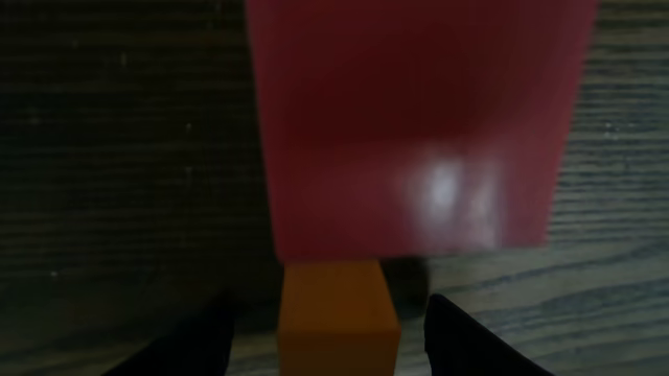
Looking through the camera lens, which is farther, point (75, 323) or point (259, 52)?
point (75, 323)

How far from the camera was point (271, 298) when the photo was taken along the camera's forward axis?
97 millimetres

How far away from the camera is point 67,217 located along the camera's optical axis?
0.084 meters

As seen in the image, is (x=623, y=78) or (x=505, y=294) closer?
(x=623, y=78)

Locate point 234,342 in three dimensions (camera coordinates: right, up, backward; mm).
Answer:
(-28, -46, -102)

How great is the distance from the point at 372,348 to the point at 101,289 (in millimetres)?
75

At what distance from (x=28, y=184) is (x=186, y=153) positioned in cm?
3.9

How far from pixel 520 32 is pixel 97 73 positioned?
8.8cm

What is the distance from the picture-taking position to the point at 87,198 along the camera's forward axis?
82mm

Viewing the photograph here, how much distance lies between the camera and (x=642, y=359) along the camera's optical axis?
0.114 m

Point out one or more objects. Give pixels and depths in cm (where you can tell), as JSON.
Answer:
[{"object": "red cube", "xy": [419, 124]}, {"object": "orange cube", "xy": [337, 320], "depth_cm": 7.0}]

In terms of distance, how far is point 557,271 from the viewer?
98 mm

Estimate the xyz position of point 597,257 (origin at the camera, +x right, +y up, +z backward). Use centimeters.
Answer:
(7.8, -2.0, -9.7)

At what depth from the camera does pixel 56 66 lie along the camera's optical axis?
0.233 feet

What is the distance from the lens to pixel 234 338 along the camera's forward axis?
101 millimetres

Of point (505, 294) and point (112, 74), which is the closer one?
point (112, 74)

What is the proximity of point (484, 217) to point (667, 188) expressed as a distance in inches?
2.01

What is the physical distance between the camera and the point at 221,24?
2.75 inches
